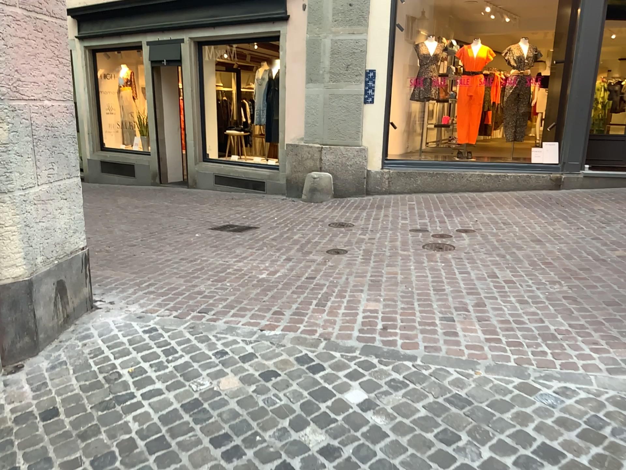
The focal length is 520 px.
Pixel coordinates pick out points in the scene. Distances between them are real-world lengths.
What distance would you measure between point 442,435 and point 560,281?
2178 millimetres

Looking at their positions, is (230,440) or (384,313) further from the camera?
(384,313)

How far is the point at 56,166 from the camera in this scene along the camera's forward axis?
293 centimetres

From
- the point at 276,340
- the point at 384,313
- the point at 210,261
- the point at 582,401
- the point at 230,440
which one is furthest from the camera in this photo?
the point at 210,261

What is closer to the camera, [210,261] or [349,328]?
[349,328]

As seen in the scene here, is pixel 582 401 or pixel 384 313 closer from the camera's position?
pixel 582 401

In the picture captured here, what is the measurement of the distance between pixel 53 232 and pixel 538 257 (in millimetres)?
3675

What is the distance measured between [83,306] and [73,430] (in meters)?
1.19

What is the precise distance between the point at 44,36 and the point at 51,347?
167 centimetres

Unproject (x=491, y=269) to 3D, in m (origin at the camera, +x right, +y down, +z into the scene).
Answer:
(1.44, 0.27, 4.11)

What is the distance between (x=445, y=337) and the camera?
2.88 m

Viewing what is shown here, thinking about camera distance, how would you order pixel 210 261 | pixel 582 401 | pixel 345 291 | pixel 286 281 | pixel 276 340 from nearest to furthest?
pixel 582 401 < pixel 276 340 < pixel 345 291 < pixel 286 281 < pixel 210 261

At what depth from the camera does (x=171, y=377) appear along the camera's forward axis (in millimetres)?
2568

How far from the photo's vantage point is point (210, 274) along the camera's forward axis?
4.17m

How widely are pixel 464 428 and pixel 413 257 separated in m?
2.54

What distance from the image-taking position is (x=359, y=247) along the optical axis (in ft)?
16.2

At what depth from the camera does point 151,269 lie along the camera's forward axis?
434 cm

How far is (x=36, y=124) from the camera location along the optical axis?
2.75m

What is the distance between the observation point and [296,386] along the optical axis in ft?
8.04

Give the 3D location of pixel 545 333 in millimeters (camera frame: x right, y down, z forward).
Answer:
(1320, 542, 2906)

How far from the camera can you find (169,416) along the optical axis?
89.6 inches

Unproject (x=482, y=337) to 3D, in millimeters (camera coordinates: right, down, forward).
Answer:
(953, 561, 2865)

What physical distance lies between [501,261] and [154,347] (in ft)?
9.38
